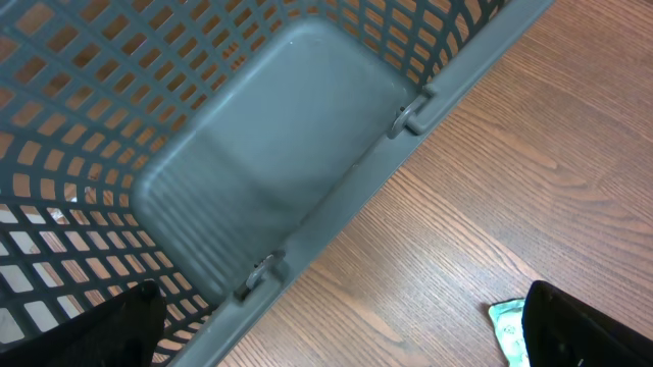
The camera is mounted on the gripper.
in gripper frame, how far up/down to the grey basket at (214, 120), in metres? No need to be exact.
0.05 down
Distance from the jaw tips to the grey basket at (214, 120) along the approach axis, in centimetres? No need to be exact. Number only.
37
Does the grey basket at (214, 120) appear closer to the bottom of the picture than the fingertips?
no
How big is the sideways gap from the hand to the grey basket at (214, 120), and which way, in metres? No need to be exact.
0.16 left
